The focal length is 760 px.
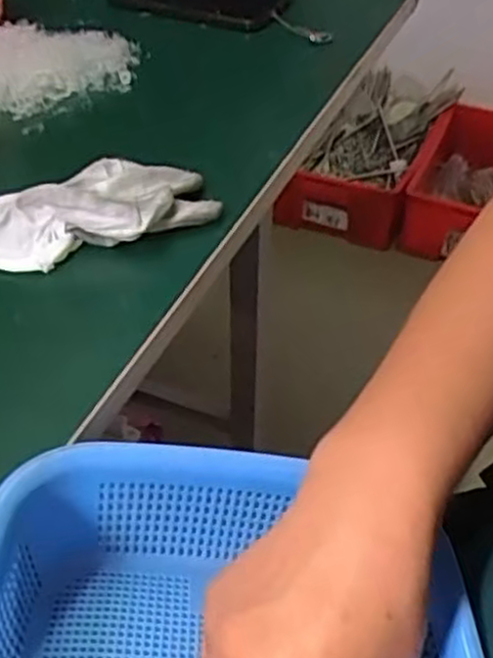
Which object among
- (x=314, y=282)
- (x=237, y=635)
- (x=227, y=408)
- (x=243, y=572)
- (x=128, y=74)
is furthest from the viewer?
(x=314, y=282)

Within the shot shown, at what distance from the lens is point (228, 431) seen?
115.6 cm

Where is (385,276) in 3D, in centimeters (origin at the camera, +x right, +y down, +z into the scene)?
(27.8, -10.2, 156.7)

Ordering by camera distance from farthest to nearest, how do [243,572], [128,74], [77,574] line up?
1. [128,74]
2. [77,574]
3. [243,572]

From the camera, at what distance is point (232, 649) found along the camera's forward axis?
0.27 meters

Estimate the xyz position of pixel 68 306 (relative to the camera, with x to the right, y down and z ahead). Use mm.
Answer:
(-101, -12, 430)

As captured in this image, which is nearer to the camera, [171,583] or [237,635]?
[237,635]

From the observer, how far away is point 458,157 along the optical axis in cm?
171.7

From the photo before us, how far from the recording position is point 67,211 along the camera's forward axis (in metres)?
0.45

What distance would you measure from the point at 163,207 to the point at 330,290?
109.6 centimetres

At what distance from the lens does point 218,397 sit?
111.8 cm

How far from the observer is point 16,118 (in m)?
0.58

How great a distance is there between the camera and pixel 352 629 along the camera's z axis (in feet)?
0.86

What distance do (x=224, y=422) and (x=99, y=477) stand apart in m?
0.80

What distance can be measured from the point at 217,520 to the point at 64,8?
0.55 meters

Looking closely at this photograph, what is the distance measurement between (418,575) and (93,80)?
467 millimetres

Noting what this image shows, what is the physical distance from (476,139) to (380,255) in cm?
36.2

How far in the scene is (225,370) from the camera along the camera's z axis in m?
1.09

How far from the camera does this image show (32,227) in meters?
0.46

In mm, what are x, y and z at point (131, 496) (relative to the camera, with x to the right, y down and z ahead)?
(-56, 81, 361)

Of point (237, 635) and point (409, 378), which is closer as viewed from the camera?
point (237, 635)

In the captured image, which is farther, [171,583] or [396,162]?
[396,162]

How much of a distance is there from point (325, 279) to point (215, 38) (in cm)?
89.7
